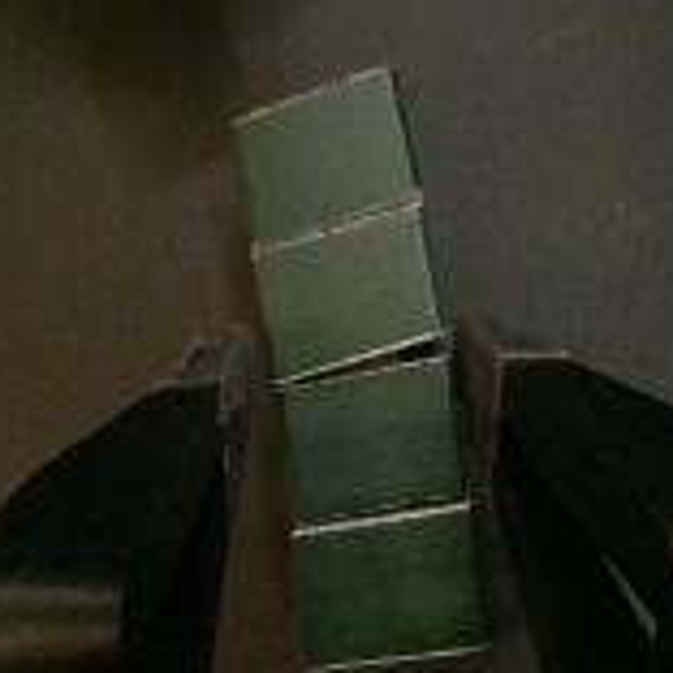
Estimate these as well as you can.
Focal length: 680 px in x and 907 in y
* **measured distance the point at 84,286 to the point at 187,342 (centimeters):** 3
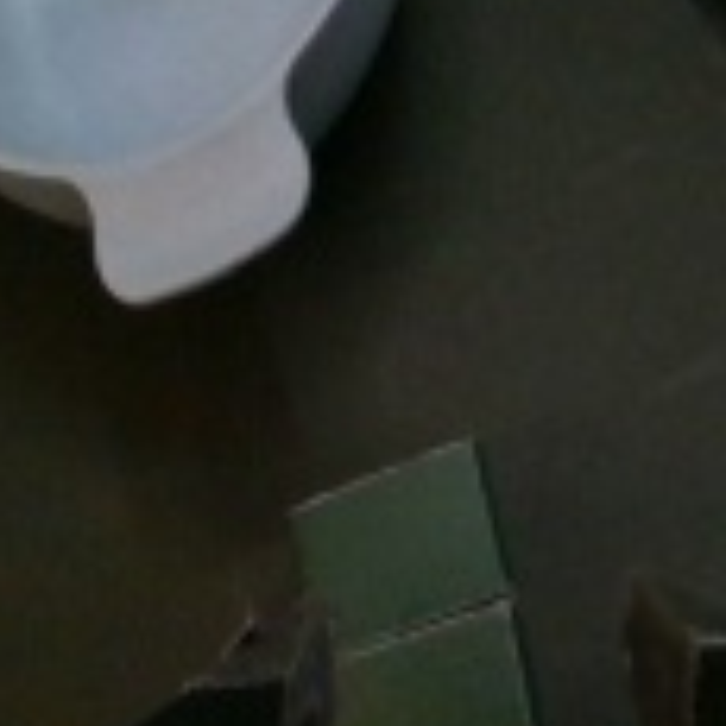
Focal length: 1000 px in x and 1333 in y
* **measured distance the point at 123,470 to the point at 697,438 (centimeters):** 12
